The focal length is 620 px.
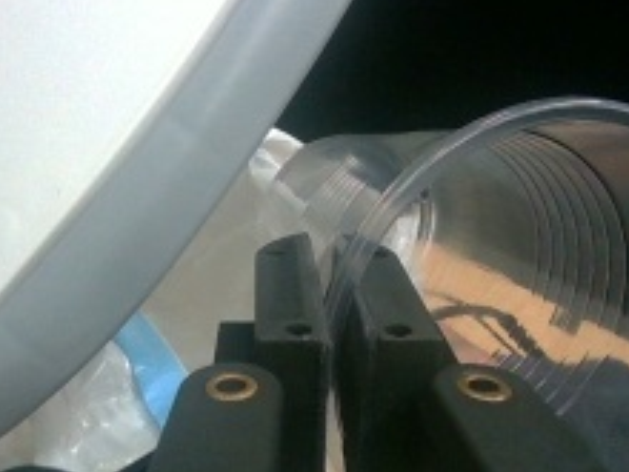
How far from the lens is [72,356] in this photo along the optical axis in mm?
95

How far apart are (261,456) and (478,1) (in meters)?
1.09

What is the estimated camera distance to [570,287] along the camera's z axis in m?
0.18

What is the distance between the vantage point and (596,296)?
0.591 feet

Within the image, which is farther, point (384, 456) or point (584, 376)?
point (584, 376)

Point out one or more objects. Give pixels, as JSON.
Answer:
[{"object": "clear plastic cup", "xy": [544, 281]}]

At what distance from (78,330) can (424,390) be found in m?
0.05

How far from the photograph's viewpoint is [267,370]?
0.07m

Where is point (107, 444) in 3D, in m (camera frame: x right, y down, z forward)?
(-0.048, 0.049, 0.138)

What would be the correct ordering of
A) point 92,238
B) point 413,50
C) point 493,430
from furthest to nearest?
point 413,50 > point 92,238 > point 493,430

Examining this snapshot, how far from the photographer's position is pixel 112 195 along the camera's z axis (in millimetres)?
94

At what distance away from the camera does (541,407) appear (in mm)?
70

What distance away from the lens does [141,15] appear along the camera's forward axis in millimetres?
101

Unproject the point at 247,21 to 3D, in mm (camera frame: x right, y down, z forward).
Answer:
(-11, -33, 97)

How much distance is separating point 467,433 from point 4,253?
0.08 metres

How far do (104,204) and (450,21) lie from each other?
1080mm

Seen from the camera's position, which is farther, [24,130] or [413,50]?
[413,50]

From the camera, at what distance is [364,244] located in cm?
9.8
